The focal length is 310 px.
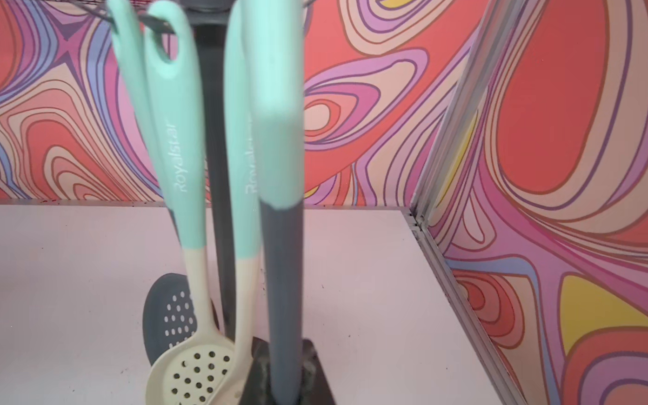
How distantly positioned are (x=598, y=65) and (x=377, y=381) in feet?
1.47

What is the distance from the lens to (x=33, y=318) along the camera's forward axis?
40.6cm

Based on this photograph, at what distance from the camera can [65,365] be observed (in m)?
0.38

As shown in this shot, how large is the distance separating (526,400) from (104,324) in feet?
2.01

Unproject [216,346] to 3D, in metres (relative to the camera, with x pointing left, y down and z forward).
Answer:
(0.094, 0.114, 0.264)

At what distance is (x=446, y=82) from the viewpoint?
1.956 ft

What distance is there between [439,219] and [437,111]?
21.9 cm

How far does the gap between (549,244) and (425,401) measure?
0.25 metres

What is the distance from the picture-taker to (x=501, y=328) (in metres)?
0.55

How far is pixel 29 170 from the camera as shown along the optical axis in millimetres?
547

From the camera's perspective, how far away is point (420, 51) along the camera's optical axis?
21.86 inches

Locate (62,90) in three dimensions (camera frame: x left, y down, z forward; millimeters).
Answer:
(462, -183, 482)

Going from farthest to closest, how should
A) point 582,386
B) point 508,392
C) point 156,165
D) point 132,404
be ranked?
point 508,392
point 582,386
point 132,404
point 156,165

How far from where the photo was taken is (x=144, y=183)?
614 millimetres

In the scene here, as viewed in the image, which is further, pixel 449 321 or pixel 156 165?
pixel 449 321

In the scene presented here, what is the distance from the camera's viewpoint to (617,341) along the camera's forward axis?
15.19 inches

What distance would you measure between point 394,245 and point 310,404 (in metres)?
0.59

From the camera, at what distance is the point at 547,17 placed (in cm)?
46.3

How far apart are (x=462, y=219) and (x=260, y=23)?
66.1cm

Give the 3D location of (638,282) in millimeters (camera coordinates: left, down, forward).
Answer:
(-311, 72, 366)

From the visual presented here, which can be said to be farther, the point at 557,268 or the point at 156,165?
the point at 557,268

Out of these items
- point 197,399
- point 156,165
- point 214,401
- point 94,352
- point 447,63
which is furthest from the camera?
point 447,63

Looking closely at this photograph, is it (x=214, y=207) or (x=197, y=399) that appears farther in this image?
(x=197, y=399)
